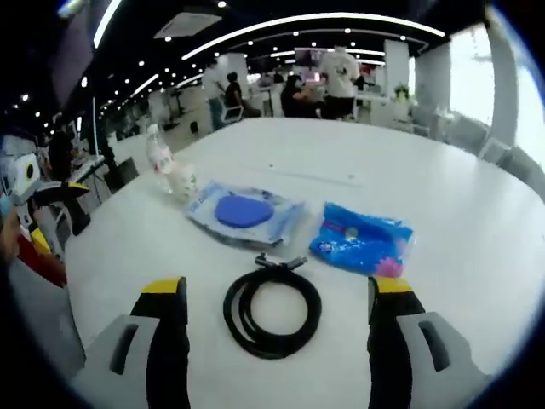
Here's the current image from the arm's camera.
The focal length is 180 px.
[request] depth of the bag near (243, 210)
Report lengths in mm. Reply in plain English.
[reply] The bag near (243, 210) appears at a camera distance of 299 millimeters.
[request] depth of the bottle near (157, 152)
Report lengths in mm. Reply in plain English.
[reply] The bottle near (157, 152) appears at a camera distance of 341 millimeters.
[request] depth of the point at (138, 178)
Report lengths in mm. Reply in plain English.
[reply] The point at (138, 178) appears at a camera distance of 536 millimeters.
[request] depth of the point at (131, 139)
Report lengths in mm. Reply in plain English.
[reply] The point at (131, 139) appears at a camera distance of 1520 millimeters.
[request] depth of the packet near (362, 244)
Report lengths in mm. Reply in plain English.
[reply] The packet near (362, 244) appears at a camera distance of 213 millimeters.
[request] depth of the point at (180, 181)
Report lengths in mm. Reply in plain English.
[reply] The point at (180, 181) appears at a camera distance of 328 millimeters.
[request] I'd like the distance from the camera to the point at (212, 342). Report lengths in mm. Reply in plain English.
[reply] The point at (212, 342) appears at a camera distance of 142 millimeters.
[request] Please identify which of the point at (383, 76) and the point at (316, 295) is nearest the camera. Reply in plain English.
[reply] Comparing the point at (383, 76) and the point at (316, 295), the smaller distance from the camera belongs to the point at (316, 295).
